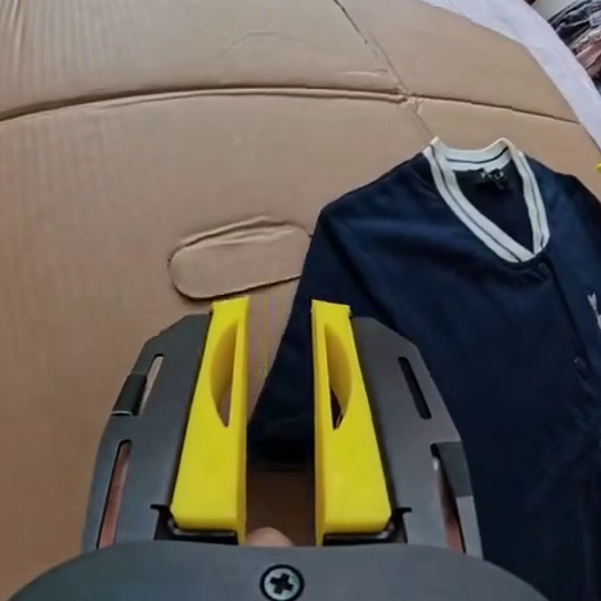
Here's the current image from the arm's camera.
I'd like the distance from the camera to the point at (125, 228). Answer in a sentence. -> Looking through the camera, the point at (125, 228) is about 20.7 cm away.
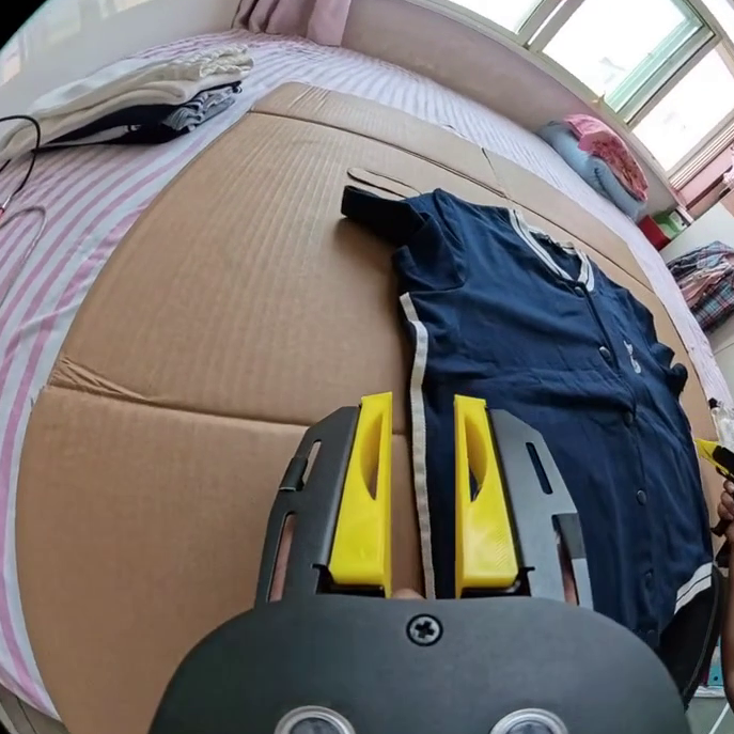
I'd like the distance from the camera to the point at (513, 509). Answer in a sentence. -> Looking through the camera, the point at (513, 509) is about 6.7 cm away.
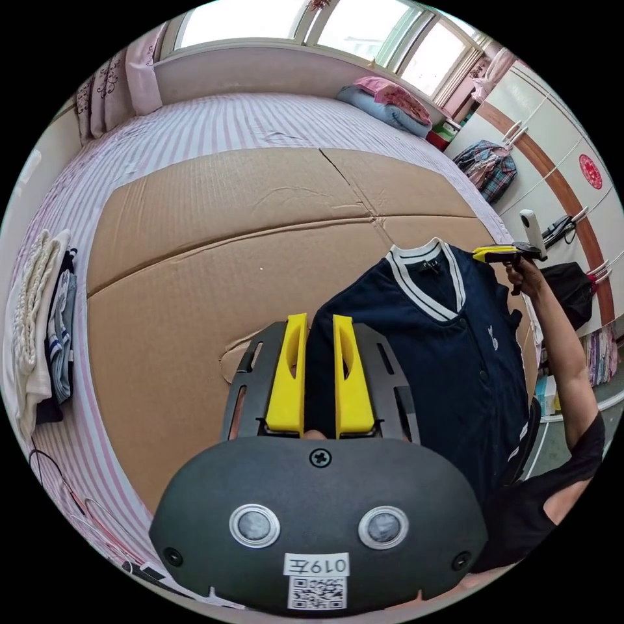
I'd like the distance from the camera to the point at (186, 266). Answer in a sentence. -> Looking through the camera, the point at (186, 266) is about 18.6 cm away.
